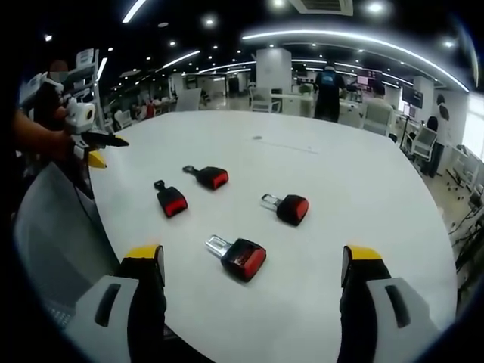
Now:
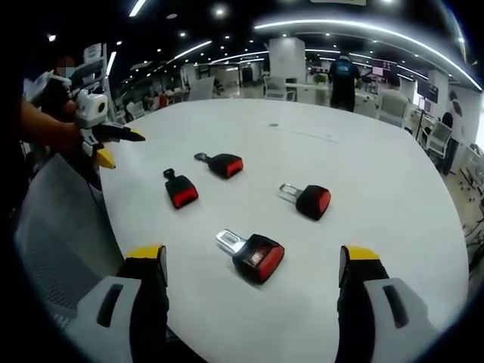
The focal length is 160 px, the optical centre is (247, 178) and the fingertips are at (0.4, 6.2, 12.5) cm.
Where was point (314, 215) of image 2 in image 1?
[293, 222]
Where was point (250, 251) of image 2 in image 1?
[236, 253]
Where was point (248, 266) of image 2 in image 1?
[235, 266]
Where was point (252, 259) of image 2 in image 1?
[238, 260]
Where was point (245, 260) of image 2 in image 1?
[232, 261]
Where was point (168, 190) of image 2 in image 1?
[159, 201]
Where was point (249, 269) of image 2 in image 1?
[236, 268]
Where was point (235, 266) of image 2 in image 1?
[223, 267]
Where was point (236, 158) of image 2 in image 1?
[221, 171]
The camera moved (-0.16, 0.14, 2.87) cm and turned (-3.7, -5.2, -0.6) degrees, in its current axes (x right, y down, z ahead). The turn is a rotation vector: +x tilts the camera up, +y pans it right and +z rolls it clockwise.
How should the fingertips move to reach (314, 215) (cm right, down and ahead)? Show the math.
Same point in image 1: (293, 222)
Lens distortion: small
Without the rotation = (293, 222) rotated by (3.7, 5.2, 0.6) degrees = (308, 213)
Parallax in x = 308 - 314 = -6 px, too small to triangulate
Depth by eye ≈ 22.6 cm
Right of the camera ≈ 10.2 cm
Down from the camera ≈ 5.7 cm
Offset = (right, down, depth) - fingertips = (10.2, 5.7, 22.6) - (0.4, 6.2, 12.5) = (9.8, -0.5, 10.1) cm
Between the fingers? no
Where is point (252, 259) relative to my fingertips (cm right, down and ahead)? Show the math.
Same point in image 1: (238, 260)
Lens distortion: too large to triangulate
Depth by eye ≈ 16.2 cm
Right of the camera ≈ 0.6 cm
Down from the camera ≈ 9.0 cm
Offset = (right, down, depth) - fingertips = (0.6, 9.0, 16.2) - (0.4, 6.2, 12.5) = (0.2, 2.8, 3.7) cm
Between the fingers? no
